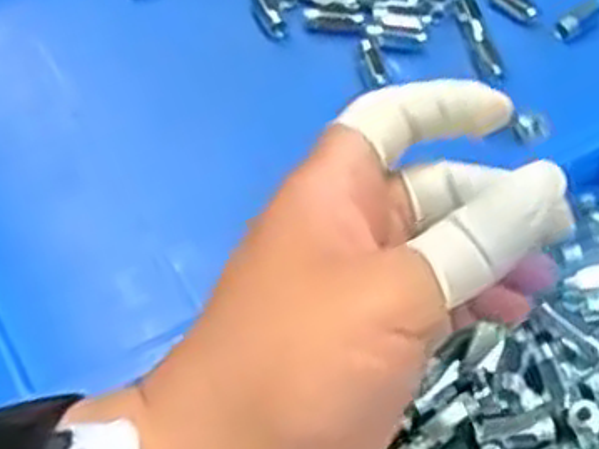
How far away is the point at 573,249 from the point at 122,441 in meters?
0.204

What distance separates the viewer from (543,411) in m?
0.386

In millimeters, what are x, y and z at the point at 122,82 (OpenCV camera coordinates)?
(-79, -64, 492)

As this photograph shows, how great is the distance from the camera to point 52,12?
0.512 metres

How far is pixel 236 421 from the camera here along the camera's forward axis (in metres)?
0.265

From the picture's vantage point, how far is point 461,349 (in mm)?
392

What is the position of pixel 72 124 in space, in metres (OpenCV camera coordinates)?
(-0.097, -0.043, 0.476)

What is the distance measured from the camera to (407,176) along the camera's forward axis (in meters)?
0.346

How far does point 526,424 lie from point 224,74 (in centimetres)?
21.4

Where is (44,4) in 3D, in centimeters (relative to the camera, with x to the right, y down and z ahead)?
(-12.0, -10.4, 51.8)

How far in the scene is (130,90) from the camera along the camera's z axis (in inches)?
19.30

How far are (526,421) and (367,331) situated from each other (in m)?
0.138

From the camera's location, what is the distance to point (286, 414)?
0.263 m

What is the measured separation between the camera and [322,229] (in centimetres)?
29.7

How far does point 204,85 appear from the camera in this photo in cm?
49.9
